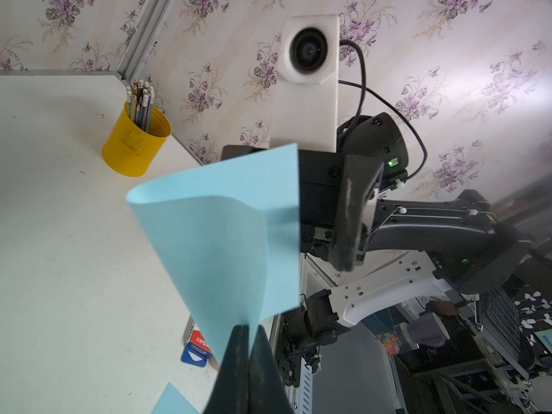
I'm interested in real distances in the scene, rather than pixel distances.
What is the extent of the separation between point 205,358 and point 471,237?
1.410ft

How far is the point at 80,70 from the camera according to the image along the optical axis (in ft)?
1.764

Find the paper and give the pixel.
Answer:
(228, 244)

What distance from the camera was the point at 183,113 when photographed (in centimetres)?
72.5

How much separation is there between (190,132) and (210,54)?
0.229 m

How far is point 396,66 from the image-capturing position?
0.627 m

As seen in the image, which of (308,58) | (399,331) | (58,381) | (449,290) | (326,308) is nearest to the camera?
(308,58)

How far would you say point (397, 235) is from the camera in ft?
1.035

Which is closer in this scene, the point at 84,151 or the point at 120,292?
the point at 120,292

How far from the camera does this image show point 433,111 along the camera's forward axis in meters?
0.667

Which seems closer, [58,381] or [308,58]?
[308,58]

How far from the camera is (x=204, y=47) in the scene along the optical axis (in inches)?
25.13

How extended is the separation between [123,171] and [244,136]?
390 millimetres

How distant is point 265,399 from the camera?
0.062 meters

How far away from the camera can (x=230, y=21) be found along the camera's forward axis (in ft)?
1.991

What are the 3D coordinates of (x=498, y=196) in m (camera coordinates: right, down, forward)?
(0.634, -0.029, 0.745)

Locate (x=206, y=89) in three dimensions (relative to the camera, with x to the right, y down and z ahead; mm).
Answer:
(-217, -338, 688)

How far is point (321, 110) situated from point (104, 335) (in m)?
0.373
